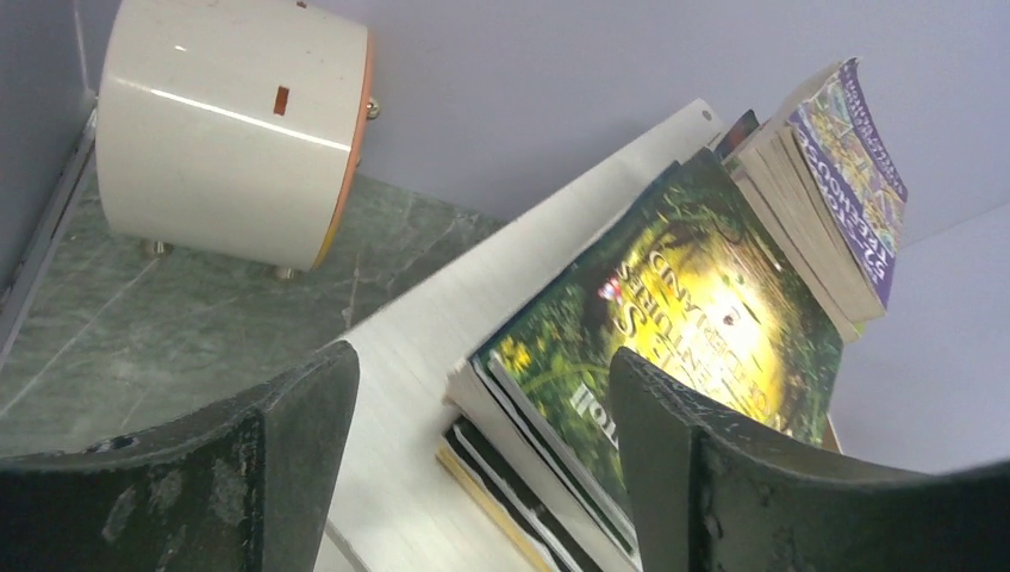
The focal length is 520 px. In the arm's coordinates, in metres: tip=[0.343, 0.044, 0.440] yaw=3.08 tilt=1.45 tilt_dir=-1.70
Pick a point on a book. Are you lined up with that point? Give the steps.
Book: at (685, 291)
Spot straight below the gripper: (388, 422)
Error right in the image: about 0.110 m
Error up in the image: about 0.061 m
Image right, in the arm's axes = (cos(yaw), sin(yaw)) = (cos(3.08), sin(3.08)) = (-0.998, 0.062)
Image up, in the arm's axes = (-sin(yaw), cos(yaw)) = (-0.062, -0.998)
Move = error right * image right + error up * image up = 0.110 * (-0.998, 0.062) + 0.061 * (-0.062, -0.998) = (-0.114, -0.054) m
Target = tip + move = (0.343, 0.044) + (-0.114, -0.054) = (0.229, -0.010) m
Length of the move = sqrt((-0.114)^2 + (-0.054)^2) = 0.126 m
Lined up (within 0.02 m)? 0.126 >= 0.02, so no
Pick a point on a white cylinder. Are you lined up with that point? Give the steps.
White cylinder: at (236, 76)
Spot straight below the gripper: (388, 422)
Error right in the image: about -0.116 m
Error up in the image: about 0.259 m
Image right, in the arm's axes = (cos(yaw), sin(yaw)) = (cos(3.08), sin(3.08)) = (-0.998, 0.062)
Image up, in the arm's axes = (-sin(yaw), cos(yaw)) = (-0.062, -0.998)
Move = error right * image right + error up * image up = -0.116 * (-0.998, 0.062) + 0.259 * (-0.062, -0.998) = (0.100, -0.266) m
Target = tip + move = (0.343, 0.044) + (0.100, -0.266) = (0.443, -0.222) m
Length of the move = sqrt(0.100^2 + (-0.266)^2) = 0.284 m
Lined up (within 0.02 m)? 0.284 >= 0.02, so no
